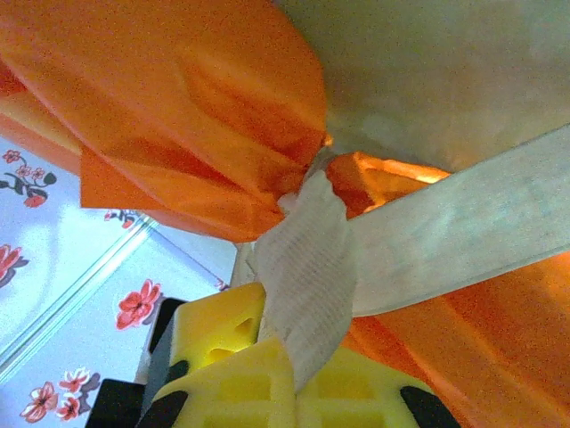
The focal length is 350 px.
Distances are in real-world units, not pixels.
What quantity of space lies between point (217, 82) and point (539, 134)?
0.091 m

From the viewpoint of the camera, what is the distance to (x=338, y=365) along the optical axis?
72mm

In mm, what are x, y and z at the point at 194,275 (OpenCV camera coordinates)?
(-211, 137, 786)

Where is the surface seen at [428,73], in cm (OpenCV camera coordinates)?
(4.2, -4.2, 10.2)

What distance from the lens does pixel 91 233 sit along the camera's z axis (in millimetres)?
691

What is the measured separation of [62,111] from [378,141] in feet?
0.351

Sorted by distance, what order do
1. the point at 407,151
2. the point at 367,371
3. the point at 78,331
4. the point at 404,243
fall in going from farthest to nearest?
the point at 78,331, the point at 407,151, the point at 404,243, the point at 367,371

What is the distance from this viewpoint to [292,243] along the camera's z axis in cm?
8.5

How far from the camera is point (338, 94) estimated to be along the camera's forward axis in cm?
13.1

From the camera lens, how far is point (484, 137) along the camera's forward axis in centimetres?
10.7

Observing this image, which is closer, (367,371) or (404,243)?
(367,371)

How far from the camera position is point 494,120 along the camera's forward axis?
101mm

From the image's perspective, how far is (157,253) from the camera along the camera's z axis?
31.55 inches

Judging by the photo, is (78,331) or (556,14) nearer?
(556,14)

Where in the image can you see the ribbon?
(446,214)

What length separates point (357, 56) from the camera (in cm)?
11.3

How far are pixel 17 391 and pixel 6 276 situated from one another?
26.2cm

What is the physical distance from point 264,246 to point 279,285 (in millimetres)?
12

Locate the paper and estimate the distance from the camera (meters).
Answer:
[178, 107], 0.097 meters
